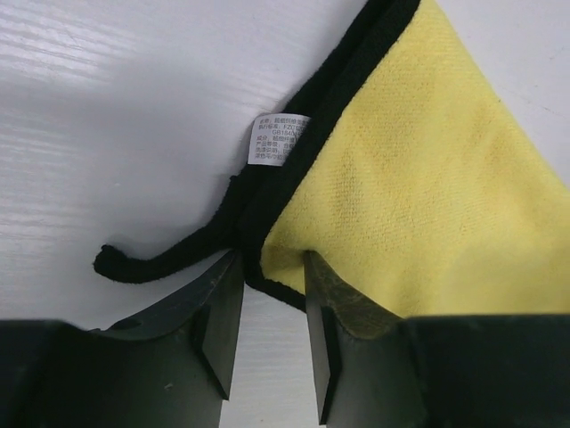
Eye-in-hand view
Q1. Does the point at (420, 94) fall at a range of less than 8 cm from the camera? Return a boolean.
A1. false

Q2. Q: distance between the point at (248, 384) and the point at (129, 121)?
A2. approx. 13.2 cm

Q3. Let me check the distance from the point at (77, 29) to the point at (544, 26).
A3. approx. 21.7 cm

